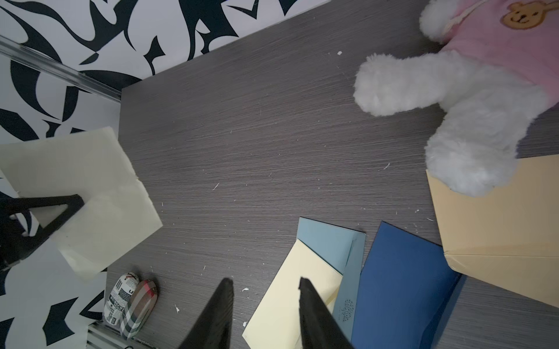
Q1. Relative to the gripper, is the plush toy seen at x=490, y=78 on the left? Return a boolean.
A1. false

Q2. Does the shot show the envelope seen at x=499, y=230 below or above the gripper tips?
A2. above

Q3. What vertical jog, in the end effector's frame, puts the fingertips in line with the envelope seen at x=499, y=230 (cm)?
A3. down: 7.3 centimetres

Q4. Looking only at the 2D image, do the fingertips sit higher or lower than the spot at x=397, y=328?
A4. higher

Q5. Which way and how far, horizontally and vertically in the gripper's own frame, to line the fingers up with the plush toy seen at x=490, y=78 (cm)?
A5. right: 23.0 centimetres / up: 8.2 centimetres

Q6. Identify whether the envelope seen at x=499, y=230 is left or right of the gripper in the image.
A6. right

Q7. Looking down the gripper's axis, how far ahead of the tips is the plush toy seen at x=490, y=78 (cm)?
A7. 16.5 centimetres

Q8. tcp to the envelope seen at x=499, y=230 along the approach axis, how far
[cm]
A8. 12.5 centimetres

